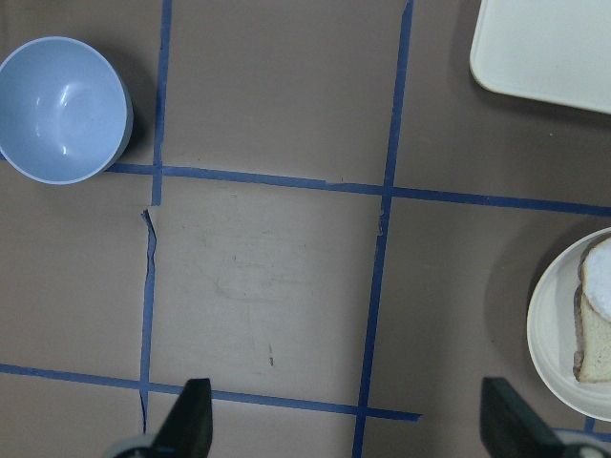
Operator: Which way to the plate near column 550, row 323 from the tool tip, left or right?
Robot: right
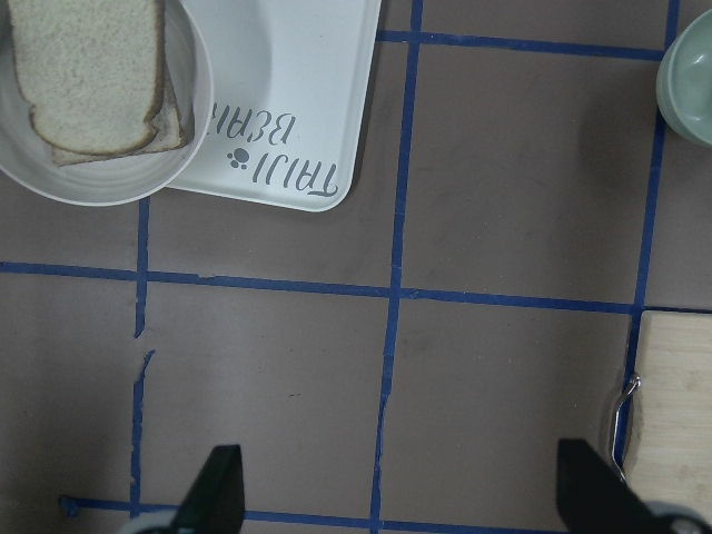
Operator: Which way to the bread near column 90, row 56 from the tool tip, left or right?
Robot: left
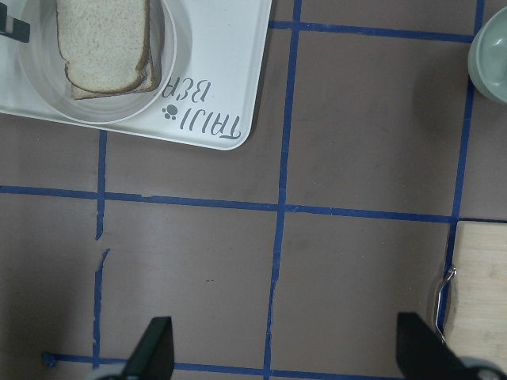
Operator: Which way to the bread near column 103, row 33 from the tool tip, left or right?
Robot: left
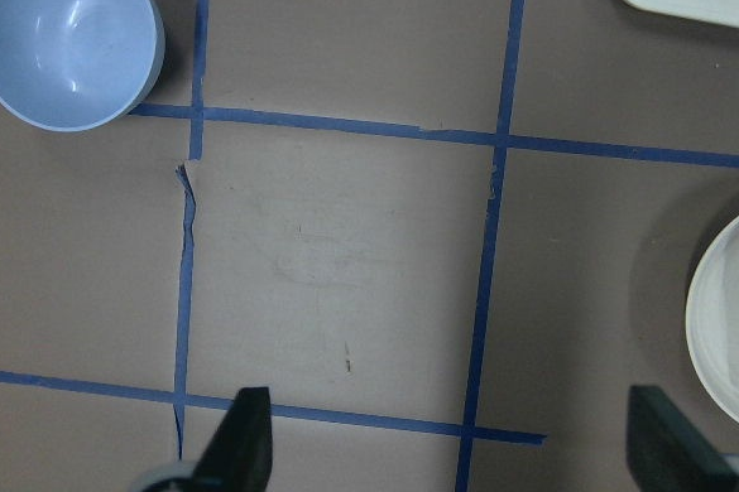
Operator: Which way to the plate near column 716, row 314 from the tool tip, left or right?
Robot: right
